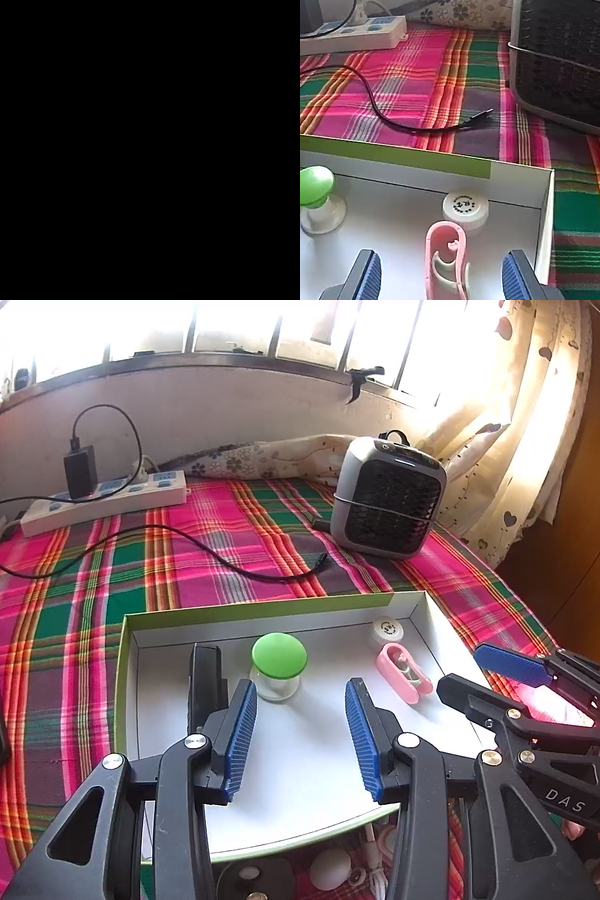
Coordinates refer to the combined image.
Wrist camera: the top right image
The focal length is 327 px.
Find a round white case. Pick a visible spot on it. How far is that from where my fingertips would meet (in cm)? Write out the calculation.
Where the fingertips would meet: pixel (441, 266), depth: about 12.9 cm
Round white case: pixel (465, 210), depth: about 18.4 cm
Ahead = object depth - fingertip depth = 18.4 - 12.9 = 5.5 cm
Right of the fingertips: about 1.4 cm
Down from the fingertips: about -1.7 cm
Straight-line distance = sqrt(ahead^2 + right^2 + down^2) = sqrt(5.5^2 + 1.4^2 + (-1.7)^2) = 5.9 cm
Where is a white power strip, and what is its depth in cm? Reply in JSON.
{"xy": [329, 38], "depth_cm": 41.1}
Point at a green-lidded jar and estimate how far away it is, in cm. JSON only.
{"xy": [311, 187], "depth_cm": 18.8}
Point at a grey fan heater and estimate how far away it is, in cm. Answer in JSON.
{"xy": [581, 48], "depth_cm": 21.2}
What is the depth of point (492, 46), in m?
0.402
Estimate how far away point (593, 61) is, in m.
0.211
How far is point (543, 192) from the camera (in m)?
0.192
